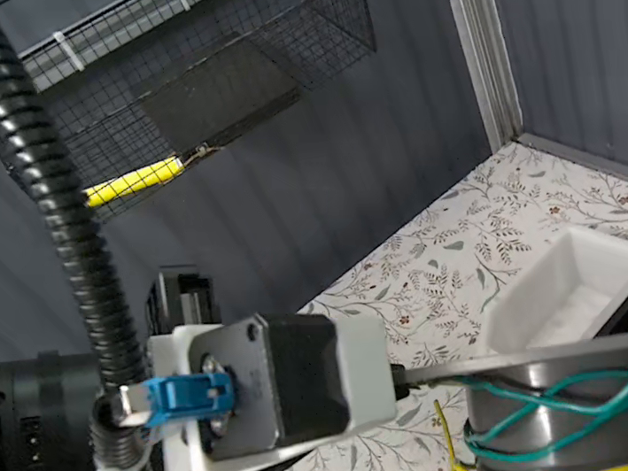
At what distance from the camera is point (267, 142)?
0.845 m

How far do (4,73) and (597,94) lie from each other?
798 mm

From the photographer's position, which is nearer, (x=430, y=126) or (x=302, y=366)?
(x=302, y=366)

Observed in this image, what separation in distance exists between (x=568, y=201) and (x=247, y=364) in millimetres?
721

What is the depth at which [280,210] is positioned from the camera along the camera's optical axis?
87.8cm

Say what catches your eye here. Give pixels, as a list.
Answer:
- green wire [533, 409]

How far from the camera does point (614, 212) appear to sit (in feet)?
2.328

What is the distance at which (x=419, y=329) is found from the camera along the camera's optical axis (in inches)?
28.44

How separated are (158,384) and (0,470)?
0.092m

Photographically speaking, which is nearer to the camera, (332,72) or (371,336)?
(371,336)

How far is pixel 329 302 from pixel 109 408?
0.704 meters

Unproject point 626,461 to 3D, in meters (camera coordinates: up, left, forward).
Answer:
(-0.069, -0.101, 0.171)

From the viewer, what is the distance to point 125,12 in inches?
28.44

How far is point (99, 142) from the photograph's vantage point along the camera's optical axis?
0.760 metres

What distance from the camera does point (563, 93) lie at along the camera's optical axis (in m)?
0.850

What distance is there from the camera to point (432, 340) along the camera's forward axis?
0.696 metres

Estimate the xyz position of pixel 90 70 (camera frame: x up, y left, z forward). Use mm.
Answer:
(152, 216, 735)

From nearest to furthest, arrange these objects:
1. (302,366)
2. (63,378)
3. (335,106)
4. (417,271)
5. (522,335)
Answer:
1. (302,366)
2. (63,378)
3. (522,335)
4. (417,271)
5. (335,106)
